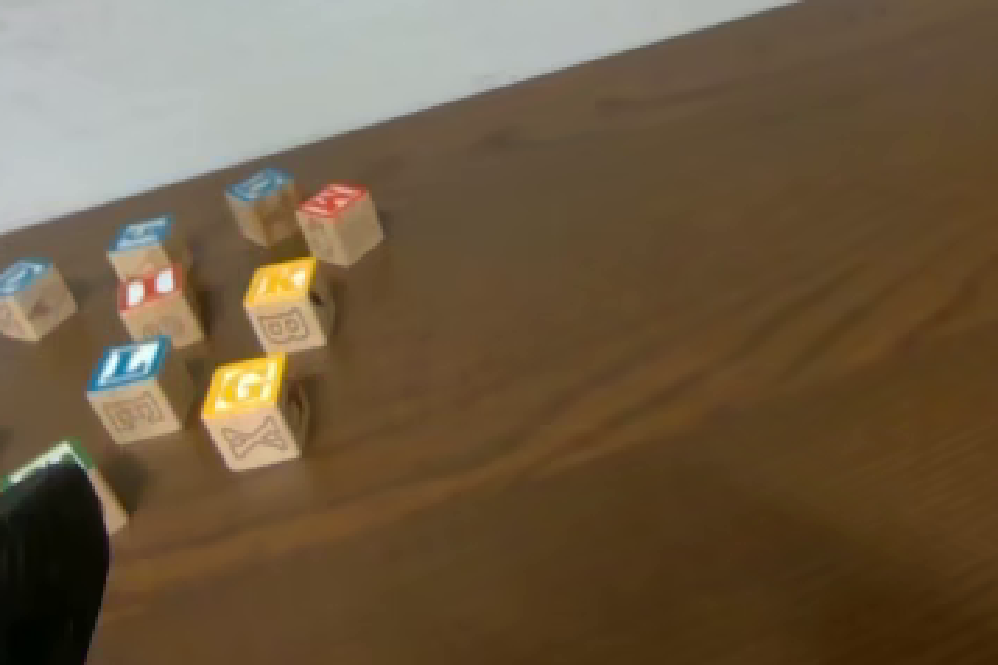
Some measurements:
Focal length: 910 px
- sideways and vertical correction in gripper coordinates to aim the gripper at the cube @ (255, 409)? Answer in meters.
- The gripper should go 0.109 m to the left and 0.140 m down.
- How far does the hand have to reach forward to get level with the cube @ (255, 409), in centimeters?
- Still 20.7 cm.
